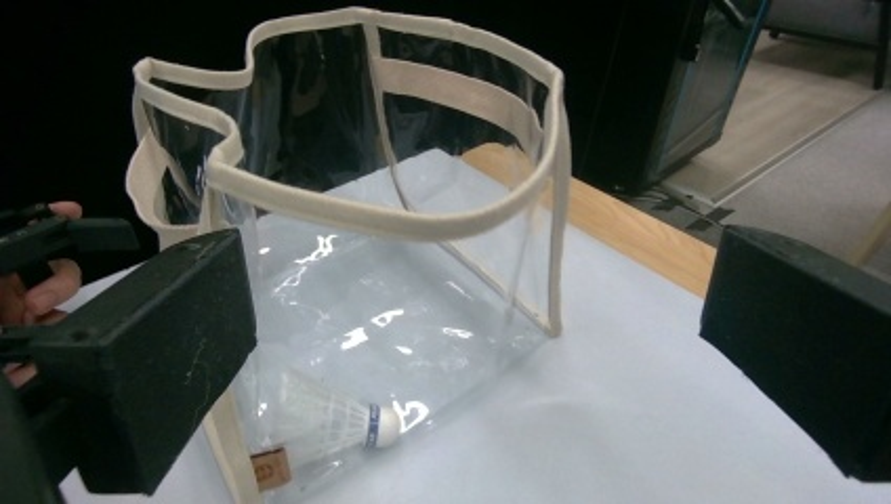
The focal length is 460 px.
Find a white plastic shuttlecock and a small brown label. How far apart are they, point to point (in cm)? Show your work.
White plastic shuttlecock: at (326, 423), depth: about 30.8 cm
Small brown label: at (270, 460), depth: about 24.0 cm
Difference in the image plane: about 1.4 cm
Depth difference = 30.8 - 24.0 = 6.8 cm
Straight-line distance = sqrt(difference in the image plane^2 + depth difference^2) = sqrt(1.4^2 + 6.8^2) = 6.9 cm
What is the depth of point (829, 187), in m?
1.765
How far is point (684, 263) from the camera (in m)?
0.447
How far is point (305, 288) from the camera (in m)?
0.411
